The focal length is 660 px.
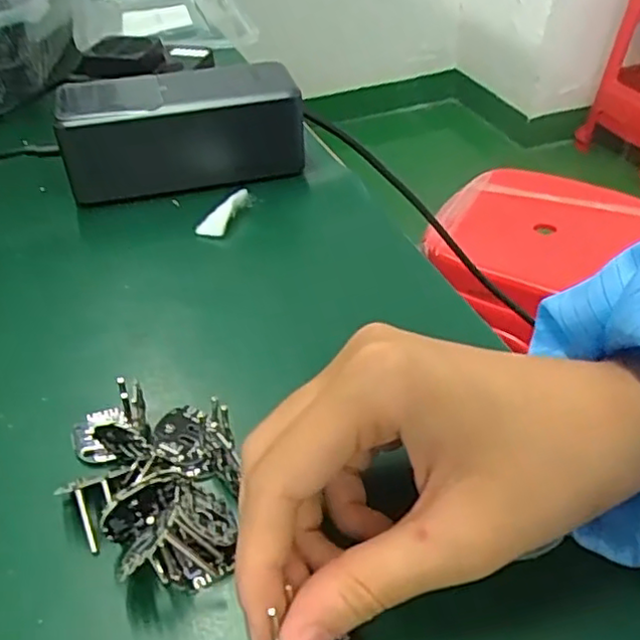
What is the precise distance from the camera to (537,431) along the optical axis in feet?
0.54

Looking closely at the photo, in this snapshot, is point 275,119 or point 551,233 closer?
point 275,119

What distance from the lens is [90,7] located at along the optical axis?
0.69 metres

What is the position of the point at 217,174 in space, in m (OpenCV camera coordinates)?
(-0.058, -0.083, 0.379)

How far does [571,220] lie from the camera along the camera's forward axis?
85.8 cm

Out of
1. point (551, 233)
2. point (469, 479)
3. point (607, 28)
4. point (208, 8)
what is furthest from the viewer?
point (607, 28)

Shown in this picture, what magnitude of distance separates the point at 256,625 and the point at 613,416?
0.347 ft

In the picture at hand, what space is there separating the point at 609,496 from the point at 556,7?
1.79m

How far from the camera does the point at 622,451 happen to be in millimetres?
169

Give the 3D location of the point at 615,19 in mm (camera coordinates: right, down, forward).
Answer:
(810, -824, 1822)

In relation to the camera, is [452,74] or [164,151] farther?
[452,74]

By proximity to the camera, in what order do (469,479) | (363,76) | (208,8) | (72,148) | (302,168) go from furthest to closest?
(363,76)
(208,8)
(302,168)
(72,148)
(469,479)

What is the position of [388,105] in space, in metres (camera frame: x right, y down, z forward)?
(0.244, -0.762, 2.355)

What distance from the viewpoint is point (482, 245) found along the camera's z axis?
0.83m

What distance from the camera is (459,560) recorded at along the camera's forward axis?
0.17 metres

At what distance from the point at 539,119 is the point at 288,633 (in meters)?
2.08

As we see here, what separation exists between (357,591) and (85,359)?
0.840 feet

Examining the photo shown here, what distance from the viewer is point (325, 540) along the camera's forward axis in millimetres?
195

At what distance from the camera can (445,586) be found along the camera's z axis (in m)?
0.17

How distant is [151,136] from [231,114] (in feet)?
0.15

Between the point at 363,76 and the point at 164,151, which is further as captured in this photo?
the point at 363,76

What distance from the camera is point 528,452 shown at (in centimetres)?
16.4

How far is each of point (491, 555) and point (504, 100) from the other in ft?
7.95
